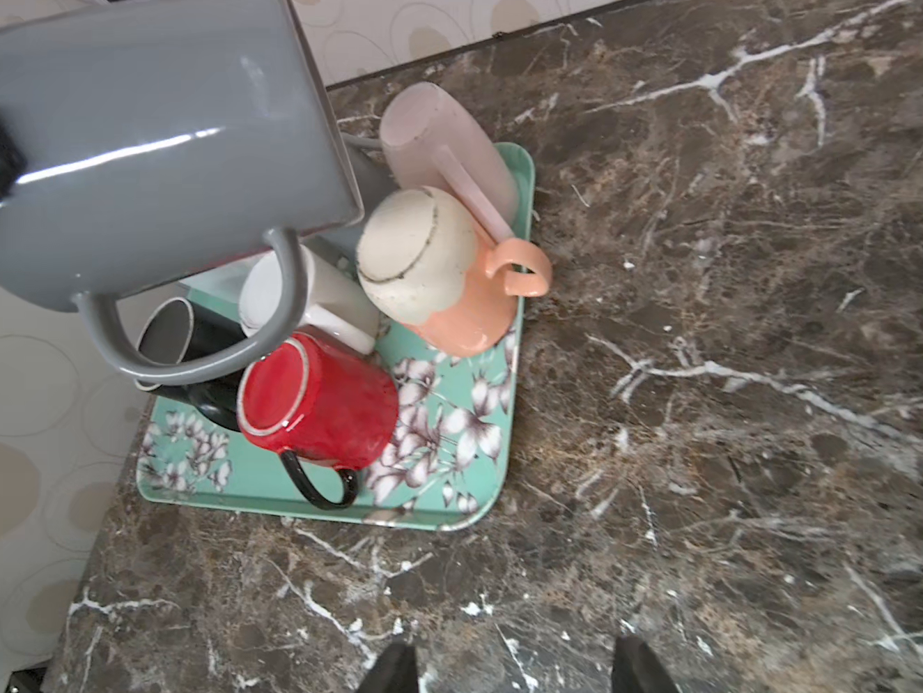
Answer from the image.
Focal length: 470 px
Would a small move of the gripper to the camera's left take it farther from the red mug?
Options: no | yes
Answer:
no
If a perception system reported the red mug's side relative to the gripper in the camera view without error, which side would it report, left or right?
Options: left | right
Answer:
left
